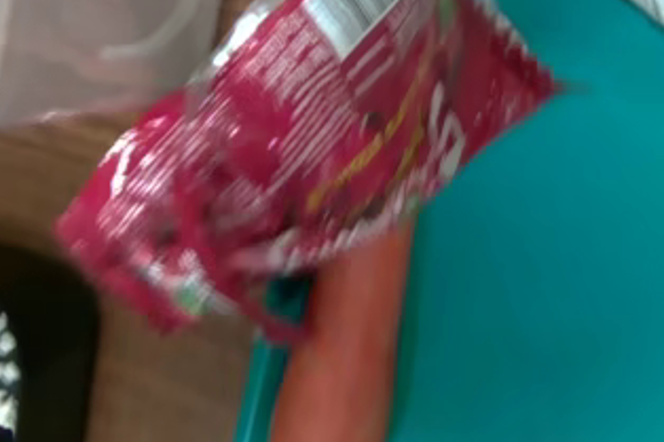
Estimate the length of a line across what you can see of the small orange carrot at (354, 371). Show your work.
Physical size ≈ 2.8 cm
Endpoints: (288, 361), (392, 378)
Apparent size = √((392 - 288)² + (378 - 361)²) = 105 px
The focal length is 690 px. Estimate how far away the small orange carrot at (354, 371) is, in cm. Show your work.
Distance from the camera = focal length · physical size / apparent size = 690 · 2.8 / 105 = 18.4 cm
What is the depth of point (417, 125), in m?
0.14
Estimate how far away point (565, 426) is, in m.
0.18
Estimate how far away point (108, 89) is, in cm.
21.0
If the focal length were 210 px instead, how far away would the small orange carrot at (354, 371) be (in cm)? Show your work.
Distance from the camera = focal length · physical size / apparent size = 210 · 2.8 / 105 = 5.6 cm
